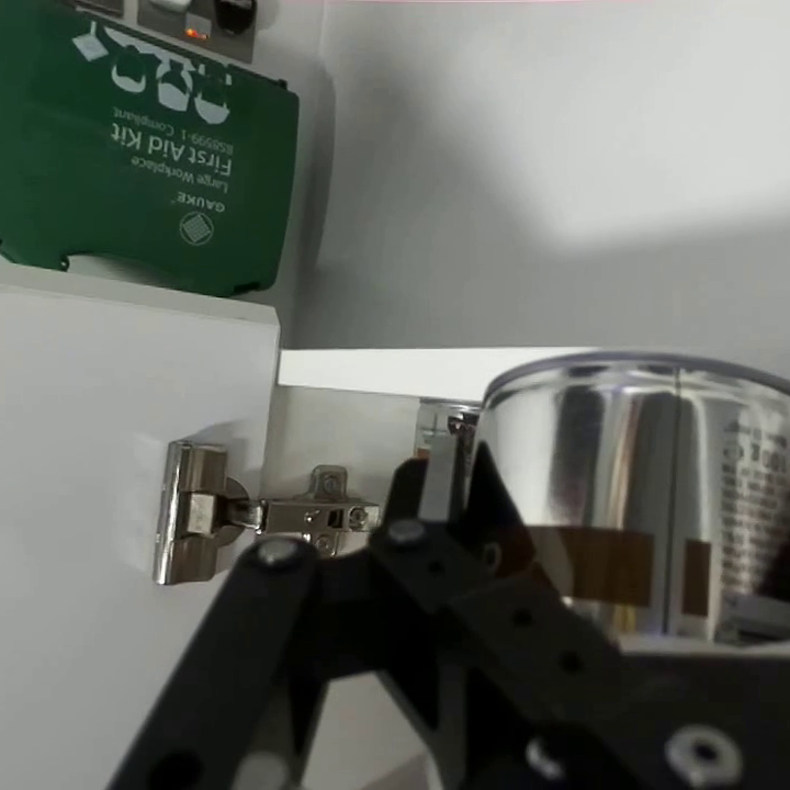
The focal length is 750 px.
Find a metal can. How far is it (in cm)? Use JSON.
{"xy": [657, 451], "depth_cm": 13.4}
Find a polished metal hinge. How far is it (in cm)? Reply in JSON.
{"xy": [209, 511], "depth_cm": 35.6}
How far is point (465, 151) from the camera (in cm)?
74.8
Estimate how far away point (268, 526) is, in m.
0.375
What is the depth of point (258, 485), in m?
0.381
